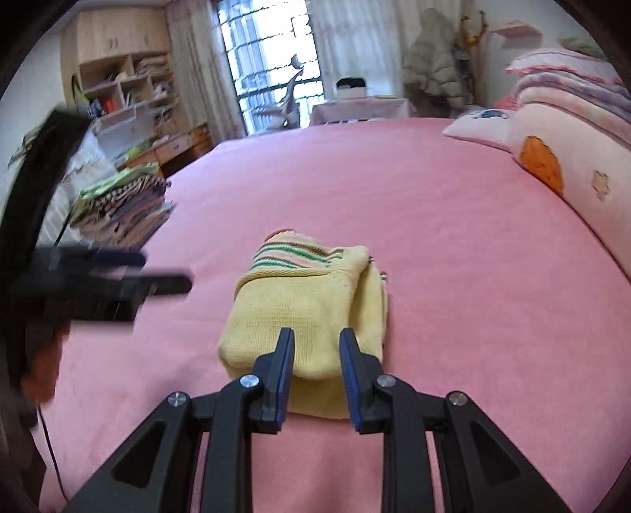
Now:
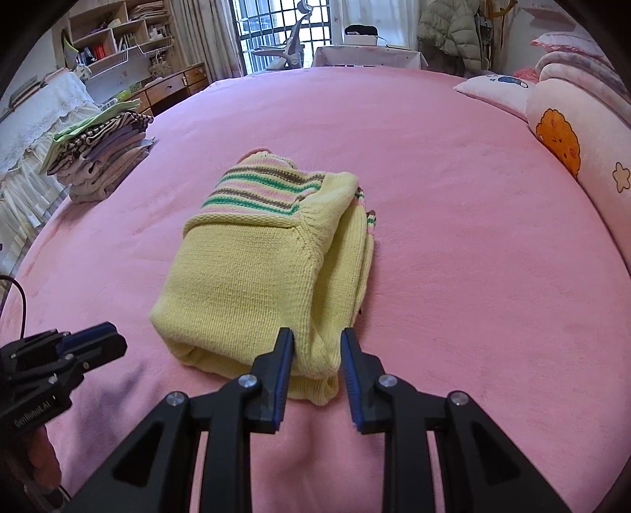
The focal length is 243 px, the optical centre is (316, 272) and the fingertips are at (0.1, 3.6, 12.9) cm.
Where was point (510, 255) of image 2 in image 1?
[502, 288]
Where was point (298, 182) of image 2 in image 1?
[323, 255]
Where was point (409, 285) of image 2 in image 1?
[418, 326]
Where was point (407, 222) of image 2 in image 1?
[412, 276]
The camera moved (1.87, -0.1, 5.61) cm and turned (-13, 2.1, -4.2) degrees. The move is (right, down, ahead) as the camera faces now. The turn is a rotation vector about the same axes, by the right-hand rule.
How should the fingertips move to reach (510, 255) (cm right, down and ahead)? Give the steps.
Same point in image 1: (502, 288)
Lens distortion: too large to triangulate
Depth by eye ≈ 21.7 cm
Right of the camera ≈ 22.7 cm
Down from the camera ≈ -2.0 cm
Offset = (right, down, depth) − fingertips = (22.7, -2.0, 21.7) − (0.1, 3.6, 12.9) = (22.6, -5.6, 8.8) cm
Between the fingers? no
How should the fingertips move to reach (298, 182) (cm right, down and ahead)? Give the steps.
Same point in image 1: (323, 255)
Lens distortion: small
With the camera's turn undone = (323, 255) rotated by (13, -2.1, 4.2) degrees = (318, 198)
Shift in x = 318 − 298 = 20 px
Pixels from centre = 318 − 316 = 2 px
Depth = (focal length × move right − pixels from centre × move ahead) / shift = (243 × 1.87 − 2 × 5.61) / 20 = (454.41 − 11.22) / 20 = 443.19 / 20 = 22.2 cm
Right of the camera ≈ -1.7 cm
Down from the camera ≈ -8.6 cm
Offset = (right, down, depth) − fingertips = (-1.7, -8.6, 22.2) − (0.1, 3.6, 12.9) = (-1.8, -12.2, 9.3) cm
Between the fingers? no
